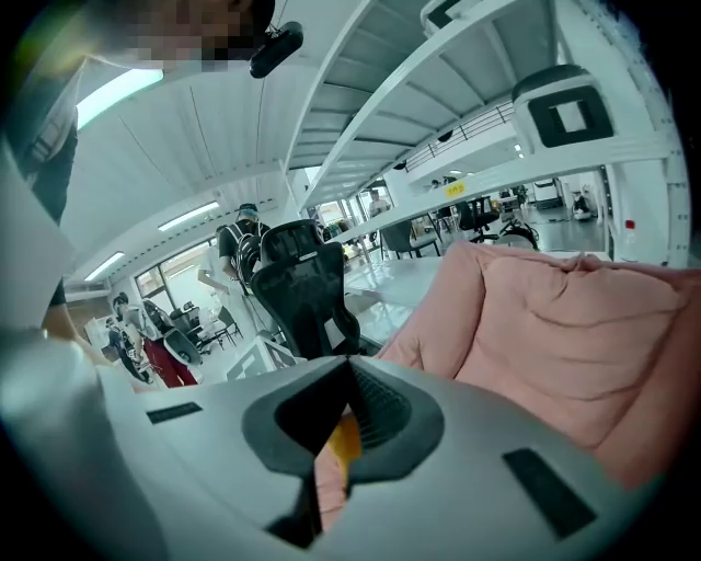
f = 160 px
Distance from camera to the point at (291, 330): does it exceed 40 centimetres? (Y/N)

Y.

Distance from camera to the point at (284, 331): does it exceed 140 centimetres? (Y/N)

N.

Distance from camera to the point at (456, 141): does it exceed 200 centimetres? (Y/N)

Y.

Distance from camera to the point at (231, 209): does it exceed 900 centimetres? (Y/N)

N.

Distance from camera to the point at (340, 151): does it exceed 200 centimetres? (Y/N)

N.

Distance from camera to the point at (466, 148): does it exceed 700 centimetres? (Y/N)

N.

